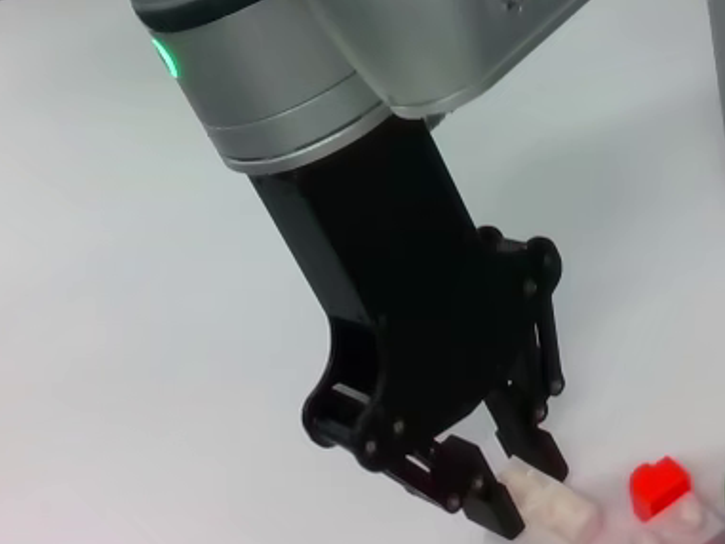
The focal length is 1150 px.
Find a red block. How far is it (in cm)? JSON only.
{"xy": [657, 485], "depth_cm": 34.4}
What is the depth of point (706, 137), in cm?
48.1
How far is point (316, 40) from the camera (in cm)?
25.5
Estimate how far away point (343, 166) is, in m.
0.271
